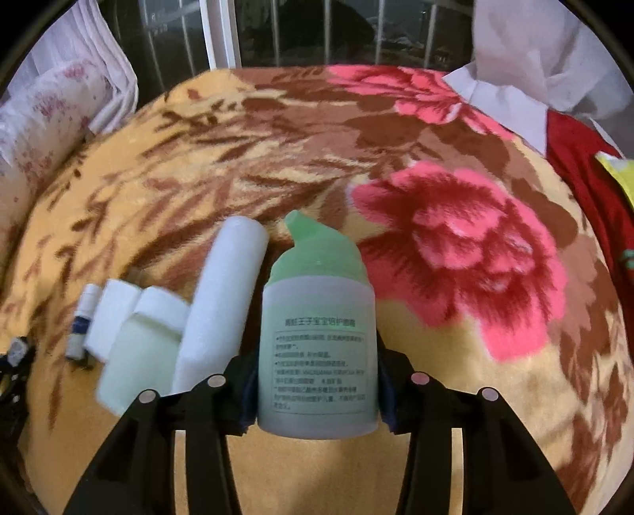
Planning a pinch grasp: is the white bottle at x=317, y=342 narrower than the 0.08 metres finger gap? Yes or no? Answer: yes
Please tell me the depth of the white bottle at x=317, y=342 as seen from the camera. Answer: about 0.074 metres
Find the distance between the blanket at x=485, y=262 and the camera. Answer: about 0.141 metres
